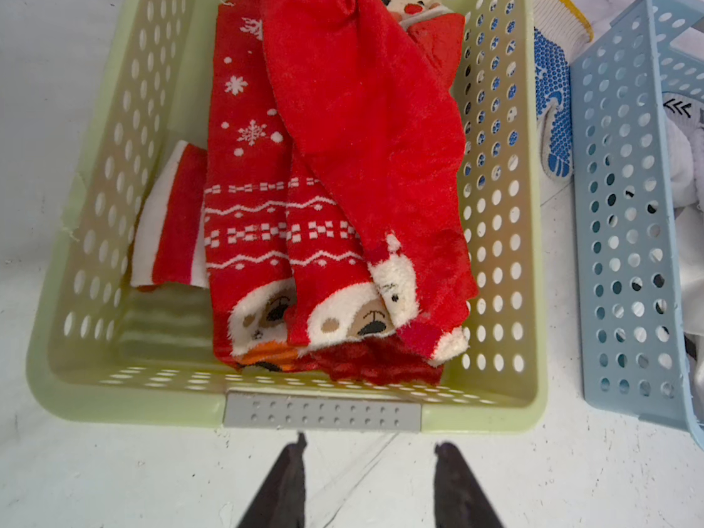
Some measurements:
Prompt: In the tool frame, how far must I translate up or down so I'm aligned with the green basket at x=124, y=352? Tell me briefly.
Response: It's 62 millimeters down.

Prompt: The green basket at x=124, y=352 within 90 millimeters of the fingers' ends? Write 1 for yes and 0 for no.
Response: 0

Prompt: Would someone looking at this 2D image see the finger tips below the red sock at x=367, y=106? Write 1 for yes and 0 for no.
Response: 1.

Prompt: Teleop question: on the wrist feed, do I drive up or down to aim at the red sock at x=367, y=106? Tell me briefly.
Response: Up from the camera's view.

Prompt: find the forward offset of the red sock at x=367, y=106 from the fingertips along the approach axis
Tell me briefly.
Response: Around 162 millimeters forward.

